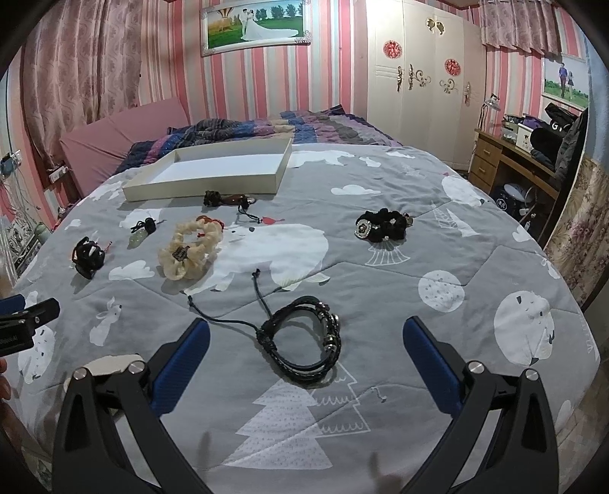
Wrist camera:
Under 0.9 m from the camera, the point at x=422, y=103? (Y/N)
N
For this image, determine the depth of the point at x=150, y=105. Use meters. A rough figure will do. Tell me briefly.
The camera sees the point at x=150, y=105 at a depth of 1.7 m.
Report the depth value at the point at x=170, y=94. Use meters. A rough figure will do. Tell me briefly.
The point at x=170, y=94 appears at a camera distance of 2.2 m.
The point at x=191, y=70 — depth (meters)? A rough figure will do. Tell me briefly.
From the viewpoint of this photo, the point at x=191, y=70 is 2.1 m away.
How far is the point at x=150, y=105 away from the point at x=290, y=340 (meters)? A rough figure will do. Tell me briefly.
The Euclidean distance from the point at x=150, y=105 to the point at x=290, y=340 measures 2.8 m.
